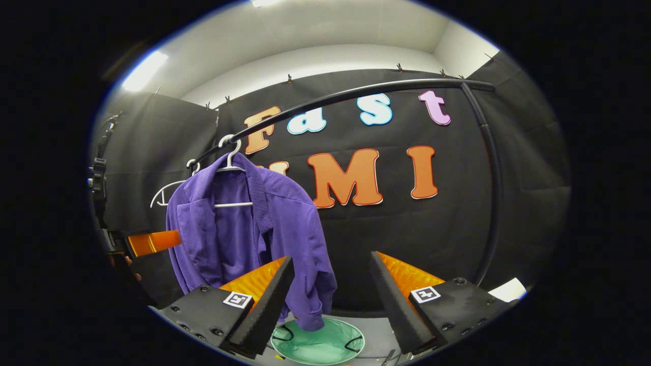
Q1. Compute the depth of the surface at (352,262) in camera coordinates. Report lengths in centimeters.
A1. 82.6 centimeters

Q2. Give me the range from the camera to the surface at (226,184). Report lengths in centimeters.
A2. 37.5 centimeters

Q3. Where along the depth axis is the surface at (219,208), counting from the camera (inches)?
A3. 14.3 inches

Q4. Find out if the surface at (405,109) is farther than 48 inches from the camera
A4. no

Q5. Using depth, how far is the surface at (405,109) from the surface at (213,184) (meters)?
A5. 0.996 meters

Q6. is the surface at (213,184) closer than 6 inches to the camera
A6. no

